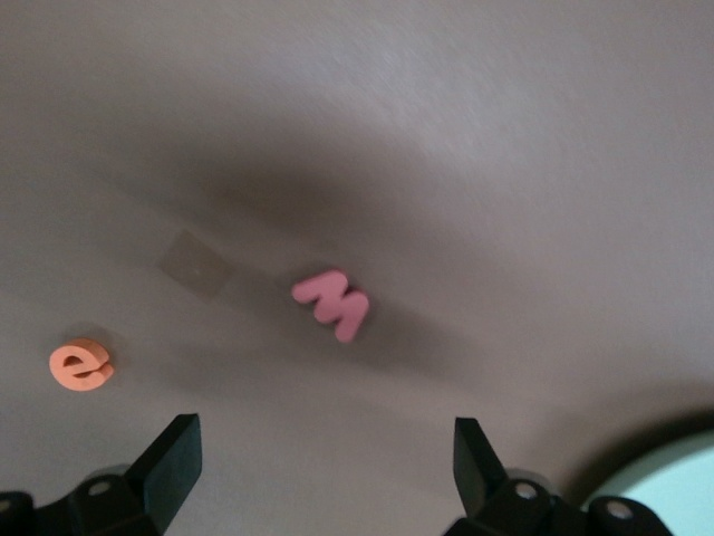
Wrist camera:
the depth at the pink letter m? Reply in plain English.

7.9 inches from the camera.

